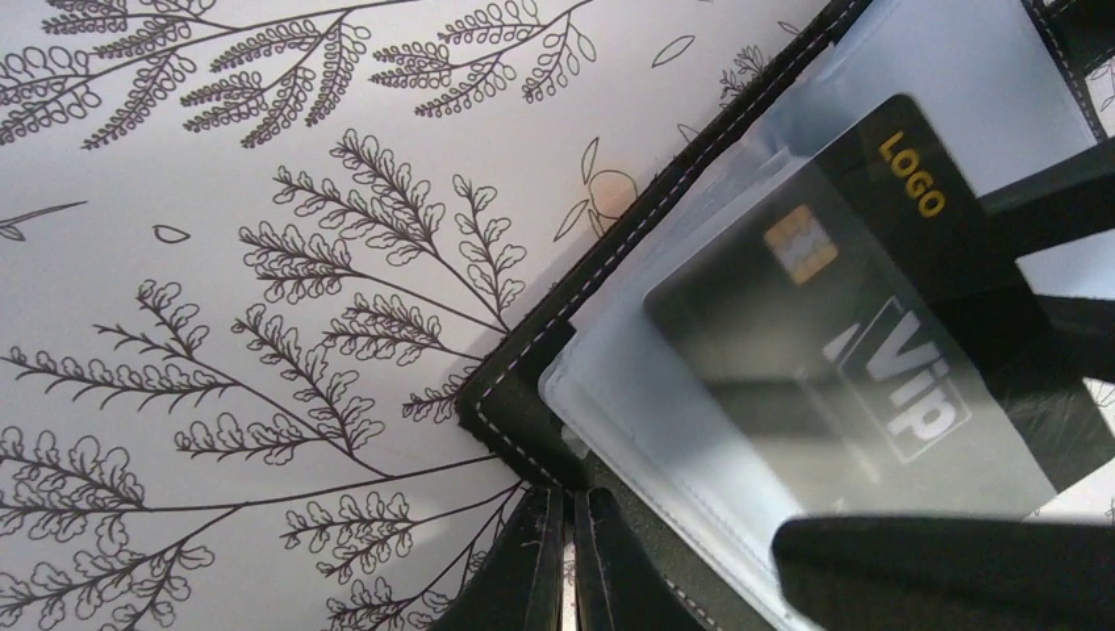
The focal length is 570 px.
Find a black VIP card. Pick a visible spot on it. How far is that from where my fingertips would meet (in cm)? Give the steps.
Where the fingertips would meet: pixel (570, 519), depth ≈ 9.5 cm
Black VIP card: pixel (850, 318), depth ≈ 9.6 cm
Forward = object depth - fingertip depth = 9.6 - 9.5 = 0.1 cm
Right of the fingertips ≈ 4.7 cm
Down from the fingertips ≈ -3.4 cm
Distance = √(forward² + right² + down²) = √(0.1² + 4.7² + (-3.4)²) = 5.8 cm
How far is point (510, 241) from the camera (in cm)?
9.5
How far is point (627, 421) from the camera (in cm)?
9.4
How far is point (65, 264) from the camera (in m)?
0.075
